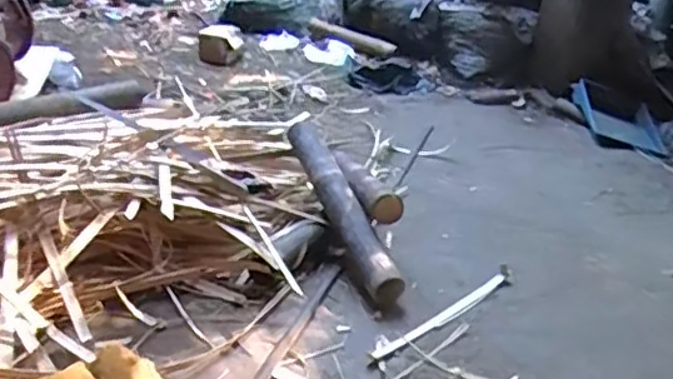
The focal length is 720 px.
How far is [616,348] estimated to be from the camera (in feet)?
4.50

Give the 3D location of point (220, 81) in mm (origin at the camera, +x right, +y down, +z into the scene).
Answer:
(-435, -404, 2711)

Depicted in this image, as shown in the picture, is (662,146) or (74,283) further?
(662,146)

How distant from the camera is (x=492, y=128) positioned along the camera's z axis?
8.135 ft

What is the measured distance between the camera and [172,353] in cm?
126.8

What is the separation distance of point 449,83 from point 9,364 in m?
2.06

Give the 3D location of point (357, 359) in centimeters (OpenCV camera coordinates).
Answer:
(3.7, 30.3, 129.3)

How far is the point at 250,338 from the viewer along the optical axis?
4.348 feet

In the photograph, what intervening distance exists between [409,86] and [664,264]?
1.28 meters

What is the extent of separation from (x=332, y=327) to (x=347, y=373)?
0.450 feet

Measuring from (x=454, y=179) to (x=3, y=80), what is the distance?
133.4cm

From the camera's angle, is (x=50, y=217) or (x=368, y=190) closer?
(x=50, y=217)

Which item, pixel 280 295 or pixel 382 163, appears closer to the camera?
pixel 280 295

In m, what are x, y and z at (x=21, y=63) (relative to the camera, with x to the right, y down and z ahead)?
(-0.955, -0.383, 2.173)

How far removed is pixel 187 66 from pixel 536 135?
133.5cm

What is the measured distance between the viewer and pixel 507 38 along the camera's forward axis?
2805 mm

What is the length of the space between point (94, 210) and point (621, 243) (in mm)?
1226

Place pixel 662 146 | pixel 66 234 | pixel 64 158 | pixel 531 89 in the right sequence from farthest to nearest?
pixel 531 89
pixel 662 146
pixel 64 158
pixel 66 234

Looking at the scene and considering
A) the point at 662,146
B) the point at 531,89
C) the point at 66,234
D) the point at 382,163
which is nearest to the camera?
the point at 66,234

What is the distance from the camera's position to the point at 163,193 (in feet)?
4.58

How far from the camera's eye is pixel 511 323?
1.42 metres

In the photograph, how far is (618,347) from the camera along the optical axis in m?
1.37

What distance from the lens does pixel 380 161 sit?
2064 millimetres
